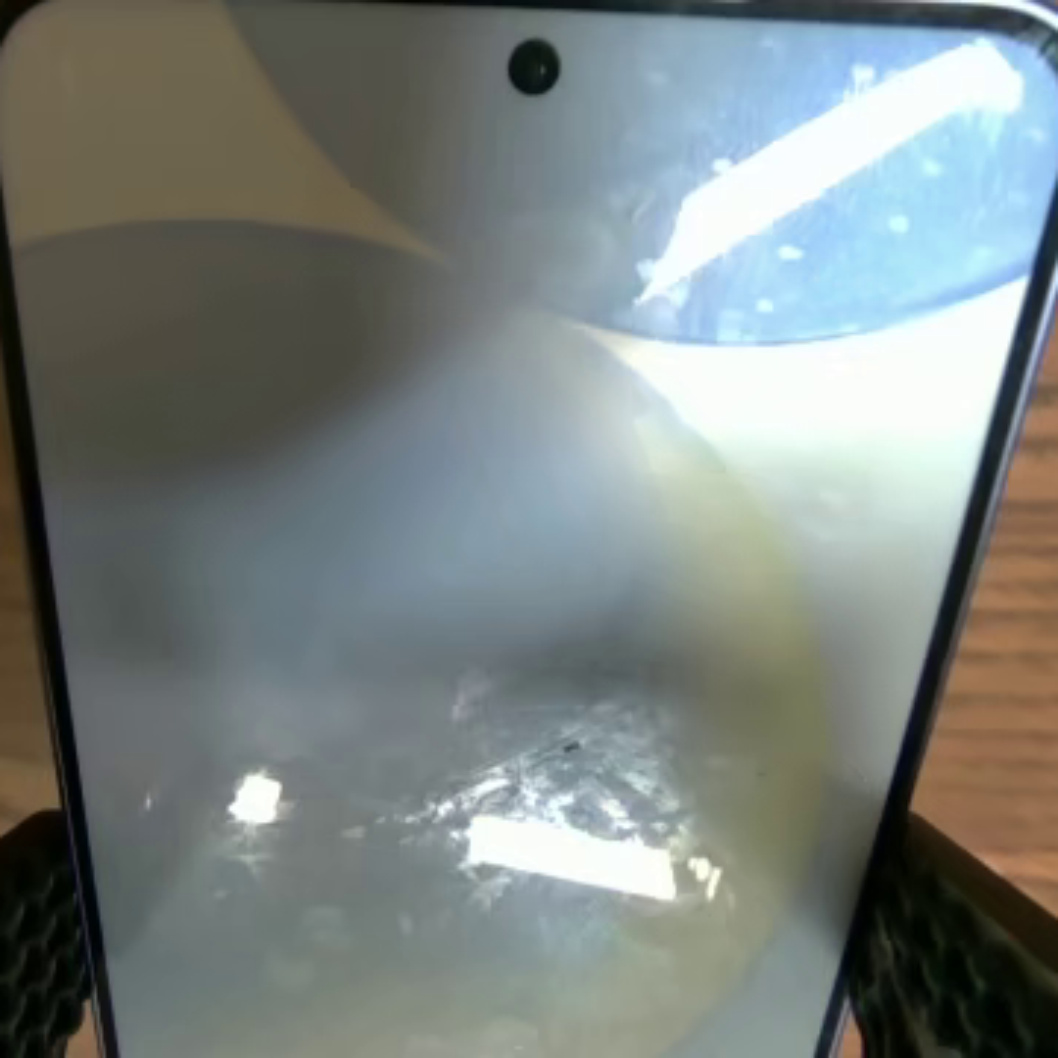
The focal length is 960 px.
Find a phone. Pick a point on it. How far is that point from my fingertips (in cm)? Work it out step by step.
Where the fingertips would meet: pixel (436, 869), depth ≈ 9.5 cm
Phone: pixel (524, 298), depth ≈ 6.8 cm
Forward = object depth − fingertip depth = 6.8 − 9.5 = -2.7 cm
Right of the fingertips ≈ 0.7 cm
Down from the fingertips ≈ -5.0 cm
Distance = √(forward² + right² + down²) = √((-2.7)² + 0.7² + (-5.0)²) = 5.7 cm
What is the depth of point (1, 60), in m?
0.063
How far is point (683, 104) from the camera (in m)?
0.063
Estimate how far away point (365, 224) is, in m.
0.066
